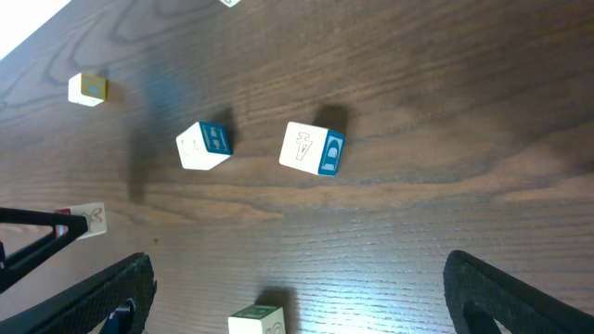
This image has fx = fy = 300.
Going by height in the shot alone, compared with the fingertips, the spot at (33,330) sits lower.
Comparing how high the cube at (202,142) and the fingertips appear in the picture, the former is higher.
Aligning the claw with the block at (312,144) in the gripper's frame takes 1.1 cm to the right and 0.4 cm up.
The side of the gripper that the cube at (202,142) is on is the left.
